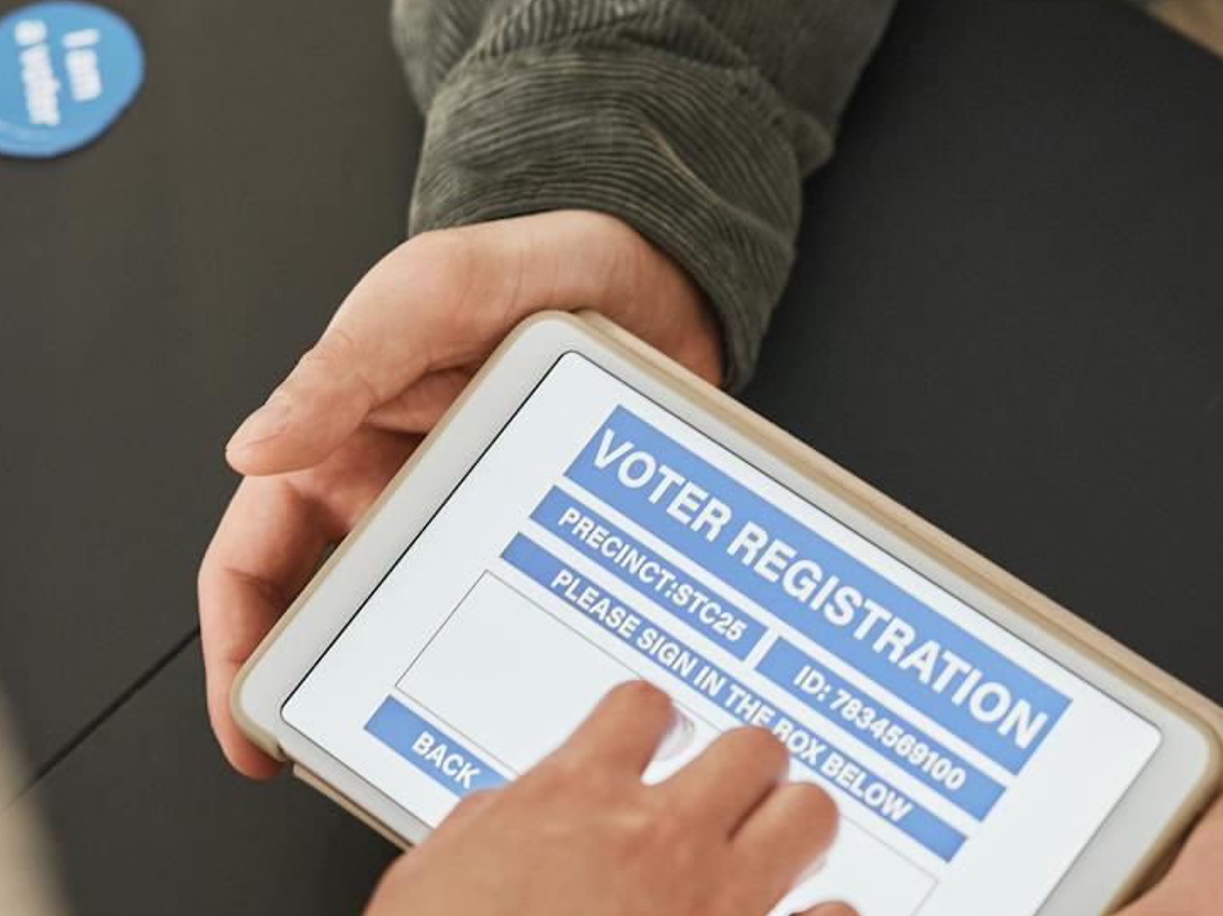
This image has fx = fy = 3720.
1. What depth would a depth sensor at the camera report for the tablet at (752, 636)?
From the lens, the tablet at (752, 636) is about 28.3 inches away.
